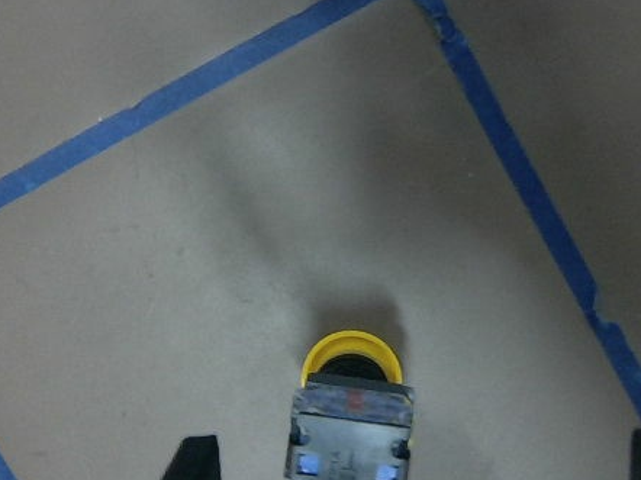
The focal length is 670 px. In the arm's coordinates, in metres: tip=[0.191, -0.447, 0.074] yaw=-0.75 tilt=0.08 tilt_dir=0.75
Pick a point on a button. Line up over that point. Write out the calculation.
Button: pixel (348, 435)
Spot straight below the gripper: (410, 395)
Offset right in the picture ≈ -0.019 m
Offset up in the picture ≈ -0.008 m
Picture right, in the arm's axes = (cos(yaw), sin(yaw)) = (cos(-0.75), sin(-0.75)) = (0.732, -0.682)
Picture up, in the arm's axes = (-sin(yaw), cos(yaw)) = (0.682, 0.732)
Move = offset right × picture right + offset up × picture up = -0.019 × (0.732, -0.682) + (-0.008) × (0.682, 0.732) = (-0.019, 0.007) m
New position = tip + move = (0.191, -0.447) + (-0.019, 0.007) = (0.172, -0.440) m
Distance to move = √((-0.019)² + 0.007²) = 0.02025 m
Lined up to begin with (within 0.02 m)? 0.02025 ≥ 0.02, so no
